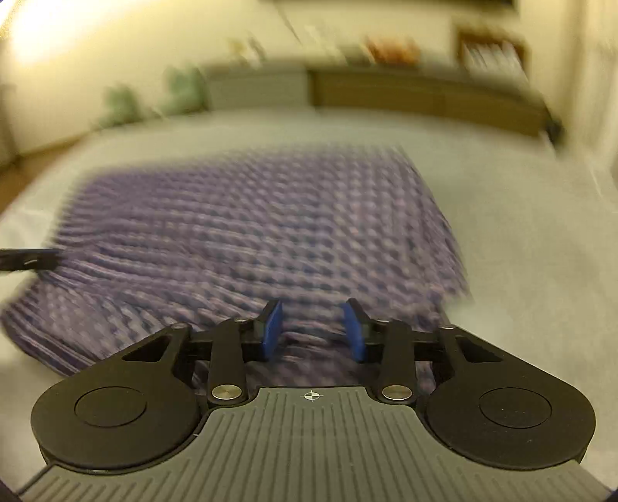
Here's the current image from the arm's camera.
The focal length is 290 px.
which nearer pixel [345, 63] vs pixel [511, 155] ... pixel [511, 155]
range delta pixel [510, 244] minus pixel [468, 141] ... -7.1 inches
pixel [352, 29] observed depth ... 47.9 inches
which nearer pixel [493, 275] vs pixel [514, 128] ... pixel [493, 275]
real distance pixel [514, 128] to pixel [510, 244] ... 47.2 inches
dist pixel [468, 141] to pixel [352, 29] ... 50.2 inches
